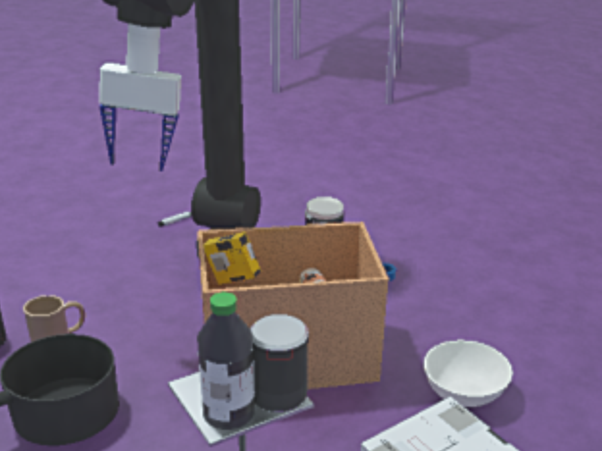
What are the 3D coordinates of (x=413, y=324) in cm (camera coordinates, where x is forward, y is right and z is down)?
(157.5, 22.6, 19.9)

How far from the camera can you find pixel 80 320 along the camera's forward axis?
4.982 ft

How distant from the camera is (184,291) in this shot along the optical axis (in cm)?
167.2

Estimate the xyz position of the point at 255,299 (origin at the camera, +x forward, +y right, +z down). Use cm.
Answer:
(129.6, -7.2, 12.0)

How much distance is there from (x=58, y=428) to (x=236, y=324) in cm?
47.2

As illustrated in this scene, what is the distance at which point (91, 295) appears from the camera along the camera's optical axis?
65.24 inches

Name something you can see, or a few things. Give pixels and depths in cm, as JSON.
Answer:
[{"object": "bowl", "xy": [467, 372], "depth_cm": 142.8}]

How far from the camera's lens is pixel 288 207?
2011 millimetres

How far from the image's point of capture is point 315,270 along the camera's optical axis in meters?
1.49

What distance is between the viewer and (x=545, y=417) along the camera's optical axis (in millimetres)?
1335

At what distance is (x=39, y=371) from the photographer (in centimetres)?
139.4

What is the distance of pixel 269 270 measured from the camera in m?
1.50

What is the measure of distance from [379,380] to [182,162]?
102.6 centimetres
